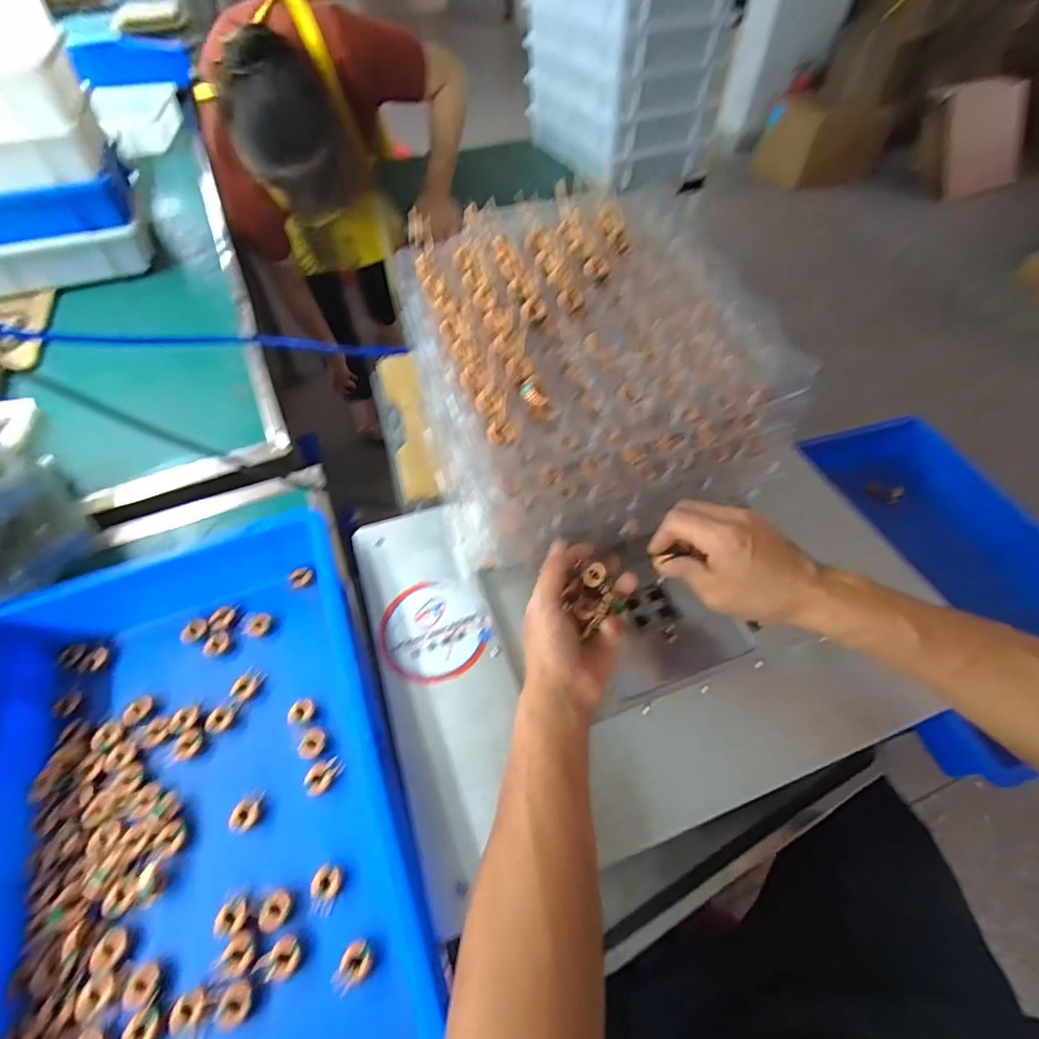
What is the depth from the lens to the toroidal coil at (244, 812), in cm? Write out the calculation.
Edge pixels: (229, 828), (265, 799)
Actual span across the view ≈ 3.7 cm
Span in pixels = sqrt((265 - 229)^2 + (828 - 799)^2) = 46 px
Focal length ≈ 500 px
Distance = focal length * actual span / span in pixels = 500 * 3.7 / 46 = 40.2 cm
